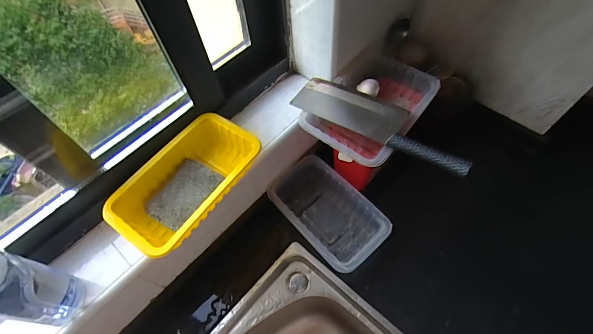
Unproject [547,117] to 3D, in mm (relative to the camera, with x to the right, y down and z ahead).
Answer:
(478, -94, 590)

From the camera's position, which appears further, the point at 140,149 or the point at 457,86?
the point at 457,86

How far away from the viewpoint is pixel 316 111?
1.674 feet

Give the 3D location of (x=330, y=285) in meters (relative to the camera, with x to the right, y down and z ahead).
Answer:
(0.061, 0.210, 0.552)

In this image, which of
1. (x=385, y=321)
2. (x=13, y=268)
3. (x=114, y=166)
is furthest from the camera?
(x=385, y=321)

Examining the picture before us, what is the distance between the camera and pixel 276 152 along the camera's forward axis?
0.55 meters

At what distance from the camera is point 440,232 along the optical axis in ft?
1.94

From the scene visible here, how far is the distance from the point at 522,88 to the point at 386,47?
10.41 inches

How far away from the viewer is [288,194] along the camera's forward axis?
0.61 metres

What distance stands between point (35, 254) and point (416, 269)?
584 mm

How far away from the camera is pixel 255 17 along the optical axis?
1.709 feet

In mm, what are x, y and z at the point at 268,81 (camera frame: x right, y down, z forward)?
(-52, -161, 582)

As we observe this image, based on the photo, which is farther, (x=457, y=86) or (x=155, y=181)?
(x=457, y=86)

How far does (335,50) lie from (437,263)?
411 mm

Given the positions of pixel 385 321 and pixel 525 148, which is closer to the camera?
pixel 385 321

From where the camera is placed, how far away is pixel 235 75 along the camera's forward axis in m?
0.55

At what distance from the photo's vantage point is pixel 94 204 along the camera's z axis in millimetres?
454

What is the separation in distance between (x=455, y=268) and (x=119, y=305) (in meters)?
0.55

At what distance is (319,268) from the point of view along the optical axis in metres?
0.56

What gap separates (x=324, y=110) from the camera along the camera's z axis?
508 mm

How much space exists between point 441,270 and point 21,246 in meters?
0.63

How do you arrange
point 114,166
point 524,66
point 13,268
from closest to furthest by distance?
1. point 13,268
2. point 114,166
3. point 524,66

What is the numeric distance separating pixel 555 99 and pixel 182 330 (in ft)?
2.94
